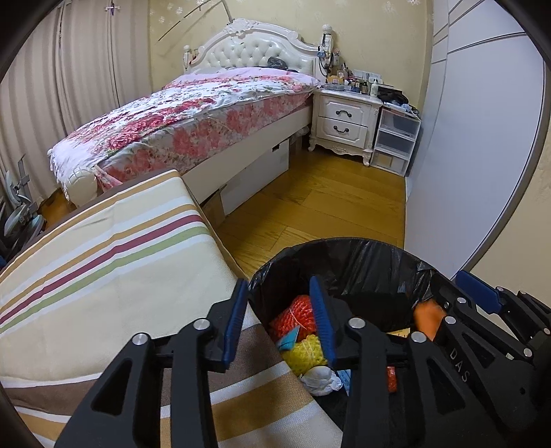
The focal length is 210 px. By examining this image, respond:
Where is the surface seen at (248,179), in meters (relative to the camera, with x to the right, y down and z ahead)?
(-0.165, -0.292, 1.148)

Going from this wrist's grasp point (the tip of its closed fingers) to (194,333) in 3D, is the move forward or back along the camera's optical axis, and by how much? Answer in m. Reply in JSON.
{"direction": "back", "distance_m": 0.062}

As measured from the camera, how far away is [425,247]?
2.141 ft

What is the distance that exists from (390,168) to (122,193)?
1.760 m

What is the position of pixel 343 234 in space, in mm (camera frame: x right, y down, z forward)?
(329, 17, 1042)

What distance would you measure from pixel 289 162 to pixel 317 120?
42.3 centimetres

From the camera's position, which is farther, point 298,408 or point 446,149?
point 446,149

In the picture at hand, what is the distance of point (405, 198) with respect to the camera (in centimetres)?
127.7

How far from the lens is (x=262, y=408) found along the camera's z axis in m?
0.087

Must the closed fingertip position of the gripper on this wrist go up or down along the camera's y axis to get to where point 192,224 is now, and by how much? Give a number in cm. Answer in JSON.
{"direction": "up", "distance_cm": 4.2}

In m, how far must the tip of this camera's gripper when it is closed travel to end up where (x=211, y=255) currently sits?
0.065

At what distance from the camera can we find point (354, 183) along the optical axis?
1.375m

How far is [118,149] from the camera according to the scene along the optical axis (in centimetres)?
43.2

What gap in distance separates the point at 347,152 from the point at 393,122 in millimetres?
461

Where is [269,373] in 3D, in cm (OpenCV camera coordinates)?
(-0.5, 8.2, 10.2)

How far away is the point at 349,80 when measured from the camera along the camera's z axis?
4.518ft

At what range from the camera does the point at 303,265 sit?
26.9 centimetres

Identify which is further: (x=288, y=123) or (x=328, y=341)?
(x=288, y=123)

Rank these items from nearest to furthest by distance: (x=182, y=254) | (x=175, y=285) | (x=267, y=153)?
(x=175, y=285) → (x=182, y=254) → (x=267, y=153)

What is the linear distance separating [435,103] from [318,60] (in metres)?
1.119

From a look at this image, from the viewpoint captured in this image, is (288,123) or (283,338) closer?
(283,338)

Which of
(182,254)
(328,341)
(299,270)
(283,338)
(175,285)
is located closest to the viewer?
(328,341)

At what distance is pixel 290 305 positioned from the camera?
26.8 centimetres

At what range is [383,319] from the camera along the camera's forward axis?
0.251 meters

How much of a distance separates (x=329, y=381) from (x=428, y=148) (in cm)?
131.7

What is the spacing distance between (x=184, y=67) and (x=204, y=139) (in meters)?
2.399

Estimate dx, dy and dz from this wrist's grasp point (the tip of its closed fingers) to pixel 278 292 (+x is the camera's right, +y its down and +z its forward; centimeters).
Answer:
(0.1, 4.1, 12.4)
